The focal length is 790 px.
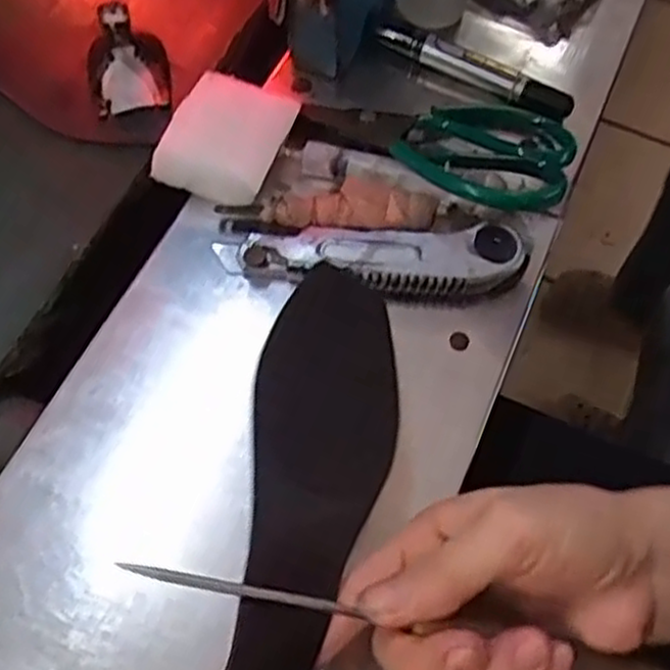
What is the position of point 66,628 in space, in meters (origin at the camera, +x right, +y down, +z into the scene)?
(-0.113, 0.124, 0.351)

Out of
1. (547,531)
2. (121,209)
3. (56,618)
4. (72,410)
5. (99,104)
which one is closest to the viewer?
(547,531)

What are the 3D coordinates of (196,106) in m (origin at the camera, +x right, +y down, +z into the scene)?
(-0.077, -0.129, 0.447)

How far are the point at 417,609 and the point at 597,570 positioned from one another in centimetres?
6.6

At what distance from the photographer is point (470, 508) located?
301 mm

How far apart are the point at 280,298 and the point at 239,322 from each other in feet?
0.086

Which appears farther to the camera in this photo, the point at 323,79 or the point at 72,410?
the point at 323,79

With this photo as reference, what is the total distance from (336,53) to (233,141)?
0.094 metres

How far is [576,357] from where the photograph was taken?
4.163 feet

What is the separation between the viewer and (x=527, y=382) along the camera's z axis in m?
1.305

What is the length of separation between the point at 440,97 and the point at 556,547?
1.104ft

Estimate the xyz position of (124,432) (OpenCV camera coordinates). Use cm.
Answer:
(-10.1, 4.7, 39.1)

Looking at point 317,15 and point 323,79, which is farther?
point 323,79

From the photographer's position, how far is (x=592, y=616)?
0.287 metres

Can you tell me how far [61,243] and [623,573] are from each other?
0.339 m

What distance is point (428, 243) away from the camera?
1.374 ft

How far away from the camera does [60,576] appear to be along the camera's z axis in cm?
36.1

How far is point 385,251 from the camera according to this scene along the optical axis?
414mm

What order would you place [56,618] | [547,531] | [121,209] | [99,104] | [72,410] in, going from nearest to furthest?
[547,531], [56,618], [72,410], [121,209], [99,104]

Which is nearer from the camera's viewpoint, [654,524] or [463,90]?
[654,524]

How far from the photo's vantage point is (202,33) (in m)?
0.531

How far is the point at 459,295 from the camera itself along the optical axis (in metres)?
0.424

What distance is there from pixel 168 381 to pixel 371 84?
260 millimetres
